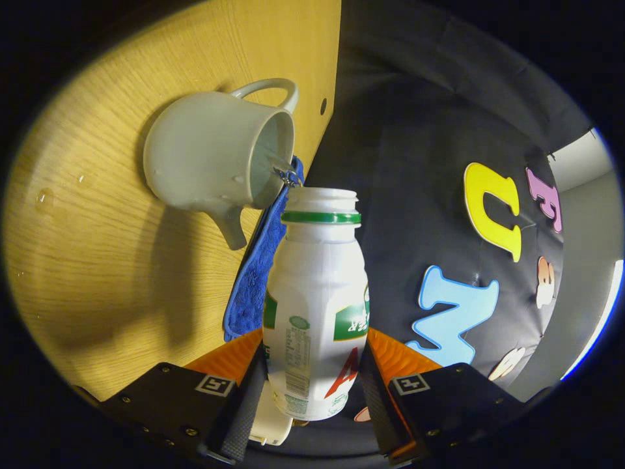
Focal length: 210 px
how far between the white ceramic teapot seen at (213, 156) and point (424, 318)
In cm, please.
53.2
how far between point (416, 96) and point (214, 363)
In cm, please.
84.5
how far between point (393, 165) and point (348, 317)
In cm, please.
54.4
